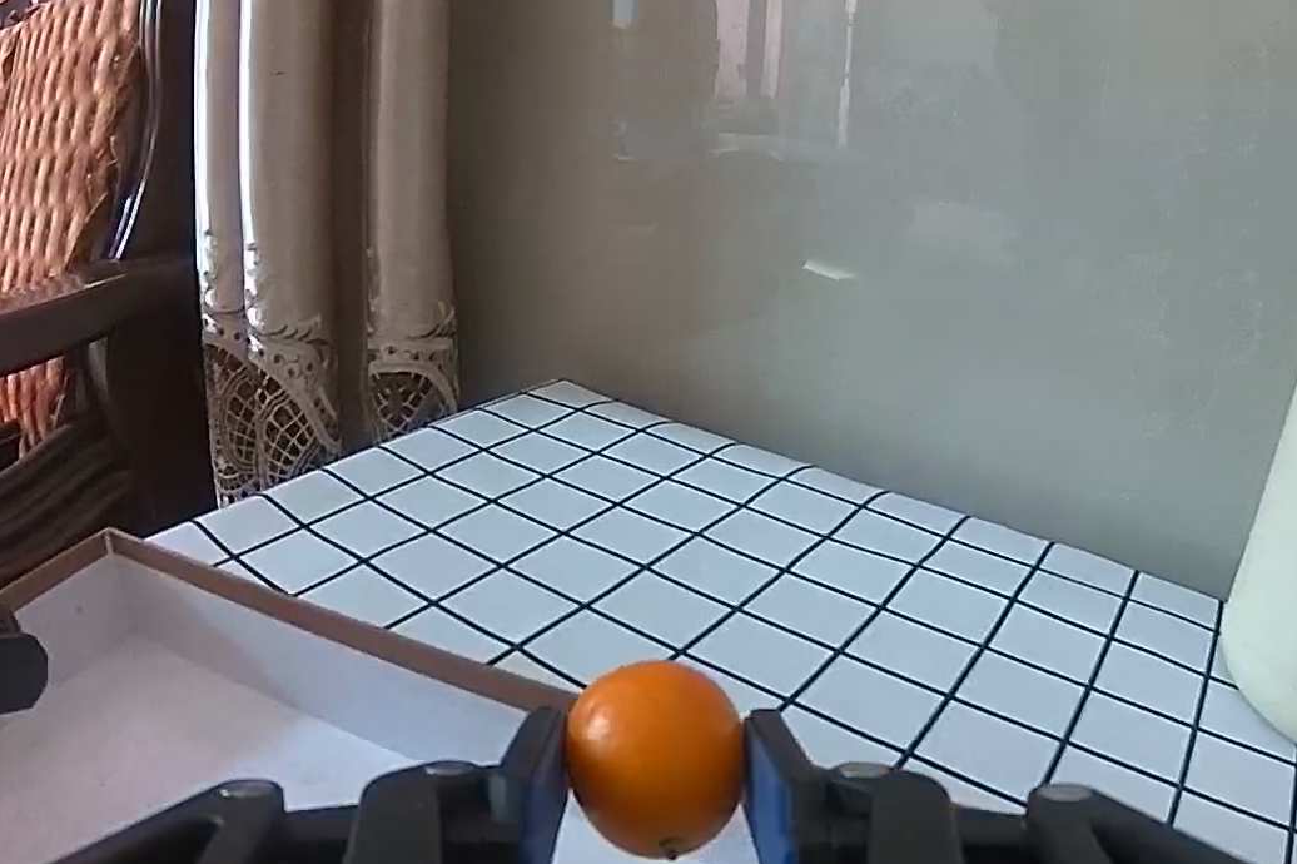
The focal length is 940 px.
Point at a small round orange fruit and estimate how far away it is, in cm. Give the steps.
Location: (654, 740)
Opposite edges: (654, 663), (654, 855)
Apparent size = 855 - 663 = 192 px
True size ≈ 2.9 cm
Depth = focal length * true size / apparent size = 940 * 2.9 / 192 = 14.2 cm
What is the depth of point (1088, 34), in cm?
37.4
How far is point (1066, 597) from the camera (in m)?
0.398
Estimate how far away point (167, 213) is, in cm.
65.1
